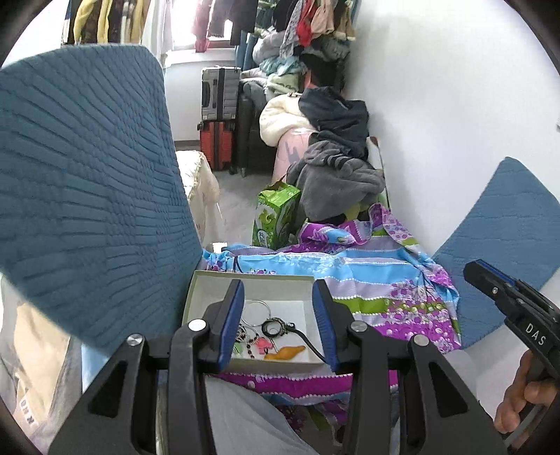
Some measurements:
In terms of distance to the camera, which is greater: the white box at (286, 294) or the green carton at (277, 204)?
green carton
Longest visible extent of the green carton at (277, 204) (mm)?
311
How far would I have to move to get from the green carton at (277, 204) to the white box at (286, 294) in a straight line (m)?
0.470
